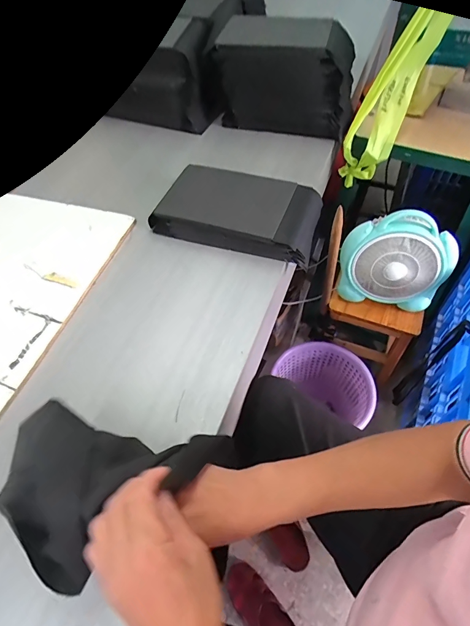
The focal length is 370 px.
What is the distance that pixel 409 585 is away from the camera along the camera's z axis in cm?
32.2

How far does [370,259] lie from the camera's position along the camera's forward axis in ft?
2.803

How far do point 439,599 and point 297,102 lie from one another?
2.672ft

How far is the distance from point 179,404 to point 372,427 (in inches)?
35.75

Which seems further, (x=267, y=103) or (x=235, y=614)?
(x=235, y=614)

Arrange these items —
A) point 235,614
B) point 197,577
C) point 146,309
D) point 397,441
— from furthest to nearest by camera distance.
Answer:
point 235,614 > point 146,309 > point 397,441 > point 197,577

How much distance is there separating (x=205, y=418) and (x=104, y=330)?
21.2cm

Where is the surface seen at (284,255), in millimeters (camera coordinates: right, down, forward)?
(82, -94, 606)

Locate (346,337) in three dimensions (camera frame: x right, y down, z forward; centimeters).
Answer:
(40.9, 9.0, 133.3)

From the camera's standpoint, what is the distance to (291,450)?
52.3 centimetres

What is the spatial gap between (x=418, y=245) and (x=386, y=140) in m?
0.245

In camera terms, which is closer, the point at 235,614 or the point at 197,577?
the point at 197,577

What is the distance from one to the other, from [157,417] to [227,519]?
0.580 feet

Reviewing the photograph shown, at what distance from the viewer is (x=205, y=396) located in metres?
0.486

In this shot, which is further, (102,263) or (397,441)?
(102,263)

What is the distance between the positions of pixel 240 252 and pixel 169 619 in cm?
49.5

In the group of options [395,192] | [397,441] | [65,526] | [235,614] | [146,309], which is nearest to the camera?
[65,526]

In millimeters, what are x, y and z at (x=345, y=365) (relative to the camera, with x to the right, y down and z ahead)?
(308, 146, 1021)

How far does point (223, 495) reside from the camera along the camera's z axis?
33.7cm

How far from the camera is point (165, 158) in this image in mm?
861

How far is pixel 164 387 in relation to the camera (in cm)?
50.0

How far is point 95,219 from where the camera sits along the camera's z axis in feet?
2.248

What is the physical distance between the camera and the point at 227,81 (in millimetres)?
779
